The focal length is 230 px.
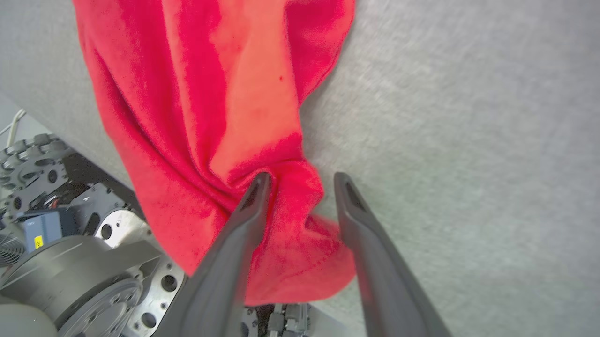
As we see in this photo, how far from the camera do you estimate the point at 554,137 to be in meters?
0.095

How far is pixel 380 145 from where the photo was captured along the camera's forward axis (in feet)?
0.376

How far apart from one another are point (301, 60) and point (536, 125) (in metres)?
0.114

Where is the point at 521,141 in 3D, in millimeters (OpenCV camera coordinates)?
(99, -11, 98)

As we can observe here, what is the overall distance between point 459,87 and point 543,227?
0.074 meters

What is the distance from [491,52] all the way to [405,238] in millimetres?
94

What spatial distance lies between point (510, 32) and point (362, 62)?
6.7 cm

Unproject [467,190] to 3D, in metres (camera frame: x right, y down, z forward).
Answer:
(0.079, 0.012, 0.105)

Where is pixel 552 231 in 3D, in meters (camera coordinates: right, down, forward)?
(0.113, 0.030, 0.096)

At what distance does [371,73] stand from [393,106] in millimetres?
20

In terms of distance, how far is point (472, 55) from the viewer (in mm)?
100

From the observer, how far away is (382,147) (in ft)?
0.375

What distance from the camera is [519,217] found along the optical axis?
0.100 metres

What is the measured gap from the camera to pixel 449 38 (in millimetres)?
101

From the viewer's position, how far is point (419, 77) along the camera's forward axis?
4.16 inches

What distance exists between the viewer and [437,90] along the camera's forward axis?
10.4 cm

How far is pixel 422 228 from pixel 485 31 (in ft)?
0.312

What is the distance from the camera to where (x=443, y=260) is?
4.09 inches
